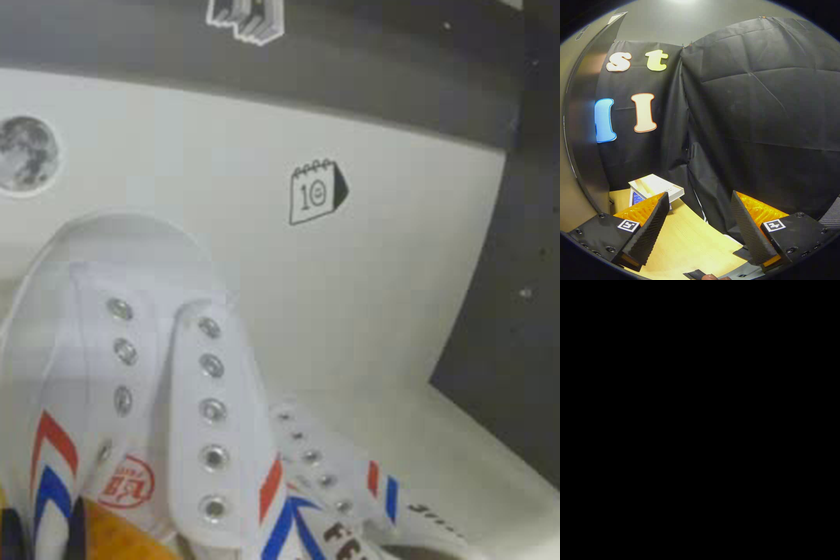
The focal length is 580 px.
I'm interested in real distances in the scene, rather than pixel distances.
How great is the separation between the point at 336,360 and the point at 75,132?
0.283 meters

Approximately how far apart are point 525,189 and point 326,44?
8.48 inches

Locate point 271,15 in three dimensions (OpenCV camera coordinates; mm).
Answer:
(7, -172, 304)

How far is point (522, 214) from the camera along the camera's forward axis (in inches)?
17.06

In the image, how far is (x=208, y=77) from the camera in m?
0.303

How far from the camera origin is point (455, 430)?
441 millimetres

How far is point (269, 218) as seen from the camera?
1.189ft

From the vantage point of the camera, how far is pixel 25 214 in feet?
0.944

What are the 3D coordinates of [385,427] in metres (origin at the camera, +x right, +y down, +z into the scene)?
(0.090, 0.127, 0.429)

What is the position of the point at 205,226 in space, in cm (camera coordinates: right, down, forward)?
(-4.5, -3.7, 34.4)

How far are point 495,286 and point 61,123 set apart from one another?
367 mm

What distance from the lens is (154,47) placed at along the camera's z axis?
0.280 meters

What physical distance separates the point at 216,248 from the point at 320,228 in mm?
77

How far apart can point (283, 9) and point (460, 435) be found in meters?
0.373

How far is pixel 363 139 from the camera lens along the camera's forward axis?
371 mm

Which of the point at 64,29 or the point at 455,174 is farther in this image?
the point at 455,174

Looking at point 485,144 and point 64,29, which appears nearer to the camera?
point 64,29

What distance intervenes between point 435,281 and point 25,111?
0.347 m

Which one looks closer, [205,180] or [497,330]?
[205,180]

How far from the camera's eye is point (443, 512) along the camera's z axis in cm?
33.7

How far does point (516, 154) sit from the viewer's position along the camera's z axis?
0.437 m
